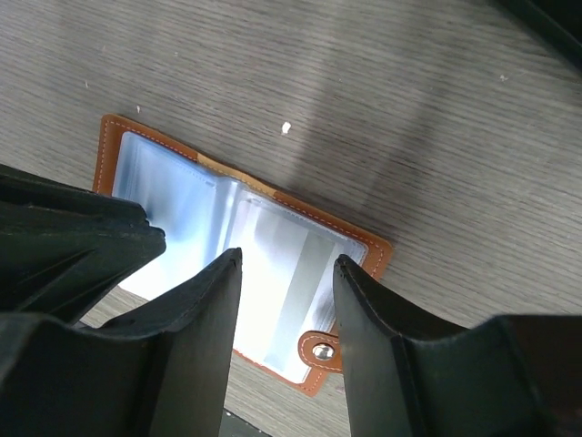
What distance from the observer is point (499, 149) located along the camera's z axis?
4.96 inches

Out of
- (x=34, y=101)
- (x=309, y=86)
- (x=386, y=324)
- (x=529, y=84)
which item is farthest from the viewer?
(x=34, y=101)

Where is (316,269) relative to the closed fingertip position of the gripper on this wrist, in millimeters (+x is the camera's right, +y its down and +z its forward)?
(14, 6, 15)

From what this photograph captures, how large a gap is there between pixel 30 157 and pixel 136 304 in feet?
0.372

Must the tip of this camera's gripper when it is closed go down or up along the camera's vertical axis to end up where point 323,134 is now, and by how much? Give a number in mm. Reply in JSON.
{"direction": "up", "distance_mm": 53}

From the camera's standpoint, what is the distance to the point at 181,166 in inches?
6.60

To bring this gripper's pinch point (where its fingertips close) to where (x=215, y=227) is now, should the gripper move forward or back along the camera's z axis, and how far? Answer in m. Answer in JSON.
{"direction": "forward", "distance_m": 0.024}

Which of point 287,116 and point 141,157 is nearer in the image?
point 287,116

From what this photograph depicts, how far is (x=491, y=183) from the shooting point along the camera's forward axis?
0.131 m

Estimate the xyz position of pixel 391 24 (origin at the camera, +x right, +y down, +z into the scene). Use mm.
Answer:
(35, -69, 125)

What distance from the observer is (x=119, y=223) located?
0.513ft

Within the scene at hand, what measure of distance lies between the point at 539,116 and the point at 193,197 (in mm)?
144

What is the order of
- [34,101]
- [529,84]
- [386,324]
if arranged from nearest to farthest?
[386,324] < [529,84] < [34,101]

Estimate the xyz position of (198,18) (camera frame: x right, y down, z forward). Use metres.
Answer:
(-0.040, -0.085, 0.150)

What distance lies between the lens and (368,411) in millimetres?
82

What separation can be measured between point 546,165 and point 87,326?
0.972ft

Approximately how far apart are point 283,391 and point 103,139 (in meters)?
0.172

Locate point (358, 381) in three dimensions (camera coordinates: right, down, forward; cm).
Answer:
(1.7, 4.3, 9.3)

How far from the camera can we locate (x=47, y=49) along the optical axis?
0.186 metres

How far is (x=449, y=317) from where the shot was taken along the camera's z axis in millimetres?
154

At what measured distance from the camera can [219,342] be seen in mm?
106

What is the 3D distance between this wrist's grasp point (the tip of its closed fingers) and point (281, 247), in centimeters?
1.9

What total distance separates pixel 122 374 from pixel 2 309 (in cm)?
10.5

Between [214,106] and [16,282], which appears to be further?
[214,106]

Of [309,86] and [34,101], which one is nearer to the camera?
[309,86]

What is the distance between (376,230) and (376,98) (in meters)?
0.054

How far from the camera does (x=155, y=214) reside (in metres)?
0.186
